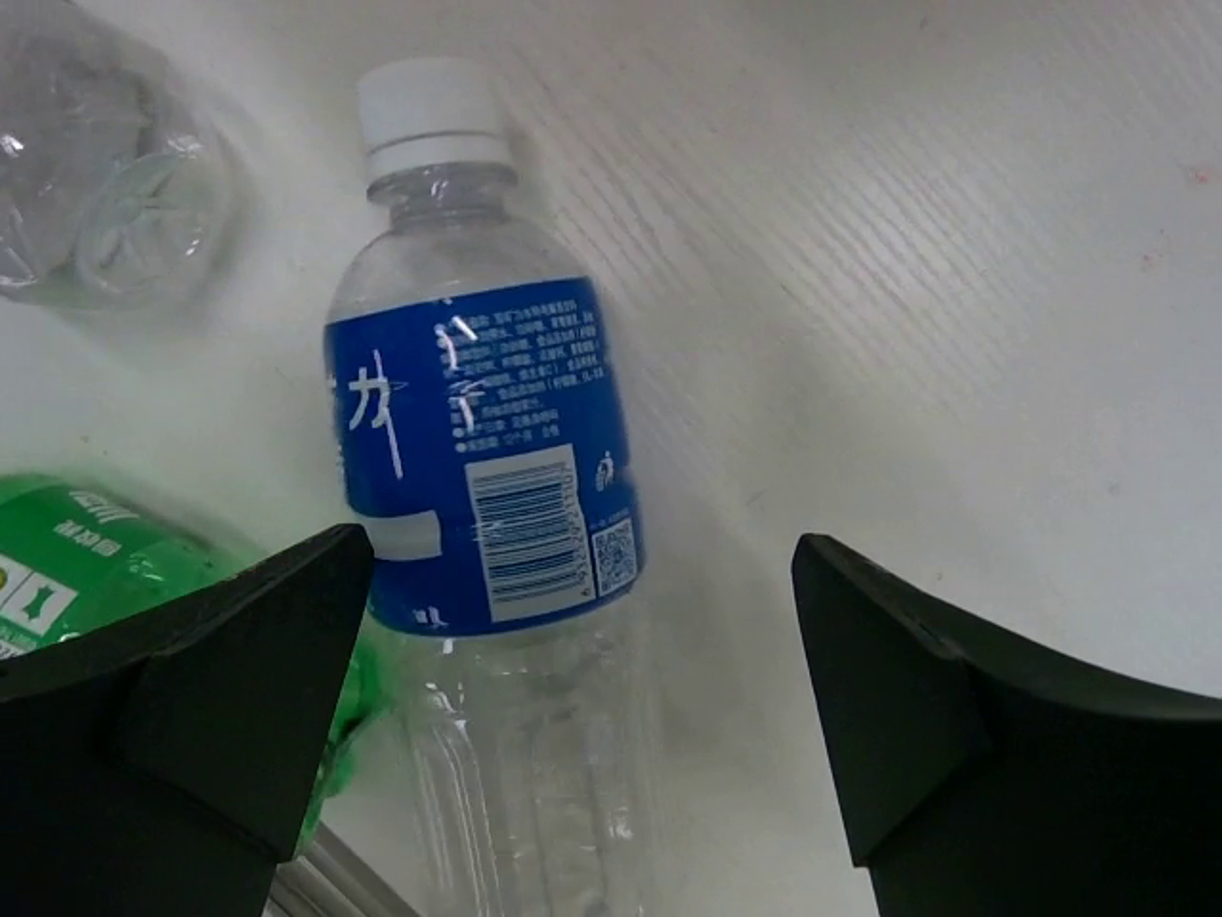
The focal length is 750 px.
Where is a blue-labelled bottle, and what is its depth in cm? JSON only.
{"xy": [468, 358], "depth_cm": 14.0}
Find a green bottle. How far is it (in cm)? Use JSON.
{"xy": [90, 562], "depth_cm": 17.2}
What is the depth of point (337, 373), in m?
0.146
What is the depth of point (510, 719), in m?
0.219
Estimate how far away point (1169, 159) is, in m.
0.179
